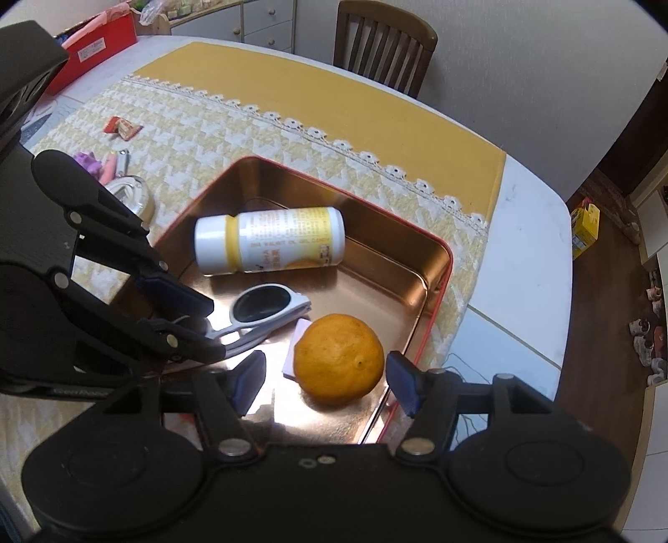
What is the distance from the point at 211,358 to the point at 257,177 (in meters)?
0.150

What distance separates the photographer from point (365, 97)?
382 millimetres

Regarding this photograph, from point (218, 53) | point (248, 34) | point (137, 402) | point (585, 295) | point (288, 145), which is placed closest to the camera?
point (137, 402)

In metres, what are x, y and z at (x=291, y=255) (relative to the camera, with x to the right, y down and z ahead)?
(-0.025, -0.021, 0.211)

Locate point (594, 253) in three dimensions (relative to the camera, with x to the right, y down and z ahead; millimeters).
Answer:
(1566, -186, 1317)

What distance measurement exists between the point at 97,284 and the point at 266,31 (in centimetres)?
109.7

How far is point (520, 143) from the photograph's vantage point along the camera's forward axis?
0.871 m

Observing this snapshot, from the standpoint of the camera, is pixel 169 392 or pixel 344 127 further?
pixel 344 127

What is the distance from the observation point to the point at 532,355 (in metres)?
0.239

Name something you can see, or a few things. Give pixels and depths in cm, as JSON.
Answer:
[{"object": "red wrapper", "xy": [123, 125], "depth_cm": 30.7}, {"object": "round metal lid", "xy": [133, 196], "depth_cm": 24.4}, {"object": "red-rimmed metal tin", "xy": [439, 267], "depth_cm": 21.1}, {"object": "yellow-and-white bottle", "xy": [267, 242], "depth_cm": 20.5}, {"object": "yellow-and-white patterned cloth", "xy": [200, 125], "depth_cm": 33.1}]

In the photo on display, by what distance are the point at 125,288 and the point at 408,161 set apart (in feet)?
1.005

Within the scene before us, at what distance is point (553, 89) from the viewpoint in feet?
2.094

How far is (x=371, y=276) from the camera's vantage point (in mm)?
250

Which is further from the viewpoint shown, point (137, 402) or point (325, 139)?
point (325, 139)

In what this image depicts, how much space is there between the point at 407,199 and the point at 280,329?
0.181 meters

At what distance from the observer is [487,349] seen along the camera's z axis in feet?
0.780

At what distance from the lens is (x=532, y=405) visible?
69 mm

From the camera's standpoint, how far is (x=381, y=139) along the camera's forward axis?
13.33 inches
